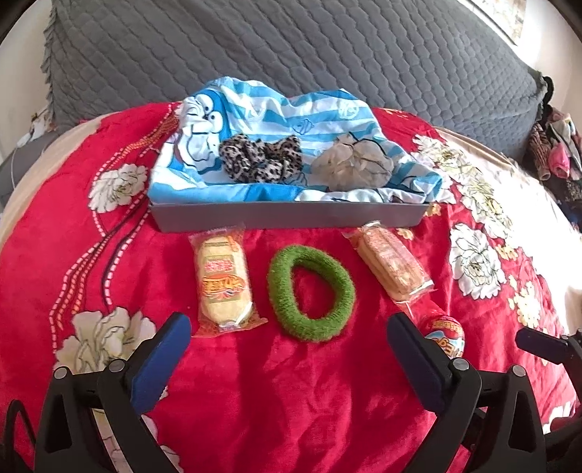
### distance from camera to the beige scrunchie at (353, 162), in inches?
about 9.6 inches

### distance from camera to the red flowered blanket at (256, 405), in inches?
about 5.2 inches

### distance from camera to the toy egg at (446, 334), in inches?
about 5.3 inches

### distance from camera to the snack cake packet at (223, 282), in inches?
about 6.8 inches

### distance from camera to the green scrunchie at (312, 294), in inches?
about 7.6 inches

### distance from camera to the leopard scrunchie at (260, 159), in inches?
about 10.5 inches

